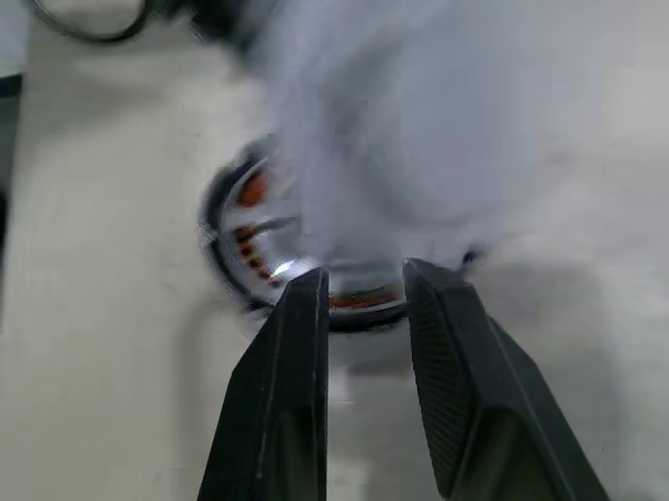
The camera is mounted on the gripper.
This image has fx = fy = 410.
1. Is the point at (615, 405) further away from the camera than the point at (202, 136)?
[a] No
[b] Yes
a
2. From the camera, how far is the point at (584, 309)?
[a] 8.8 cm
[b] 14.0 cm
b
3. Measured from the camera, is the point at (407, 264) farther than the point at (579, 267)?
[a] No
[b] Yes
a
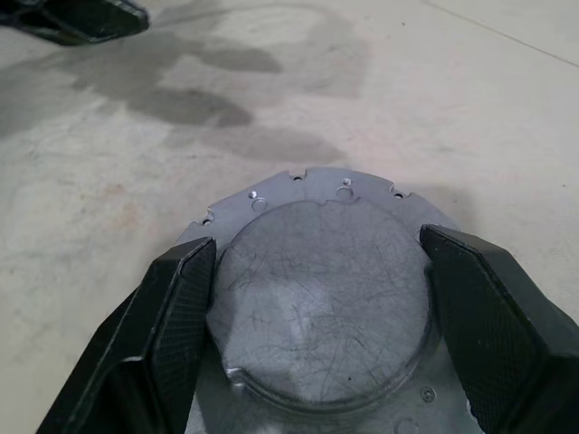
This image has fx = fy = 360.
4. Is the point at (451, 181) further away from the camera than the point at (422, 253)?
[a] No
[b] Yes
b
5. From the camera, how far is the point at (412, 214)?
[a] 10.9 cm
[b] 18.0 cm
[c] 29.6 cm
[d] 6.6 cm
a
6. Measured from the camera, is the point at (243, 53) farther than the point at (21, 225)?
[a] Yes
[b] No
a
